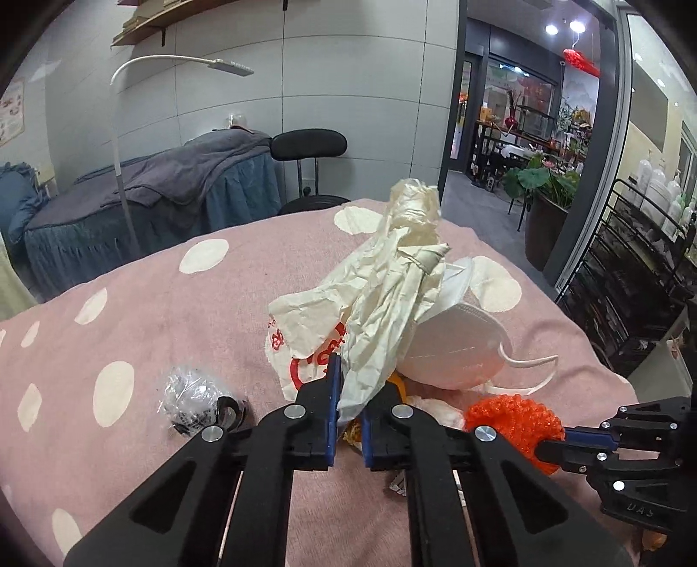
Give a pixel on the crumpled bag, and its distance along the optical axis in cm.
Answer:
(384, 305), 10.4 cm

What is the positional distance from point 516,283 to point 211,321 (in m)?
0.308

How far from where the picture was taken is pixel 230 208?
71.0cm

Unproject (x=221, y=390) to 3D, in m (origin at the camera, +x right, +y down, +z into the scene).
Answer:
(-0.076, 0.058, 0.139)

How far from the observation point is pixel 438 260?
0.109 m

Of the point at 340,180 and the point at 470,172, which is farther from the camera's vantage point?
the point at 470,172

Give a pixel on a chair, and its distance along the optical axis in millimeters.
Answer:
(309, 148), 969 millimeters

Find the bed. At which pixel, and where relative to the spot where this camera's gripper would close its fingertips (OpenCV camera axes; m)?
[131,314], offset (-0.245, -0.010, 0.095)

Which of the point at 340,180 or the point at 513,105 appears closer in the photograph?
the point at 340,180

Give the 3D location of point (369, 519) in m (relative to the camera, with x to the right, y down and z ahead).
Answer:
(0.012, 0.142, 0.122)

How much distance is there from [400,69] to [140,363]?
122.2cm

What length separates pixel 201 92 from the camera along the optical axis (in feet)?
2.843

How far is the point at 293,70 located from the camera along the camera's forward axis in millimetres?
827

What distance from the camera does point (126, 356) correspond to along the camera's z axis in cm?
18.8

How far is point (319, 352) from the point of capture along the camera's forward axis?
12.3 centimetres

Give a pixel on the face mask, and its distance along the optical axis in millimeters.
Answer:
[458, 349], 147 millimeters

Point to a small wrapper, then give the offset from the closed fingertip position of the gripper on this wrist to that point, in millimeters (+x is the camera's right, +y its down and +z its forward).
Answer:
(192,397), offset (-90, 25, -5)

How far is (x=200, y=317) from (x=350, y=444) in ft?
0.562

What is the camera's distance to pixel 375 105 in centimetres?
92.2

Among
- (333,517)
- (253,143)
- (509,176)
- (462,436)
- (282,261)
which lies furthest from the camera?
(509,176)

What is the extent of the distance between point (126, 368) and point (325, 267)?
0.744 feet

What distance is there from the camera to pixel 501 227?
2348 millimetres
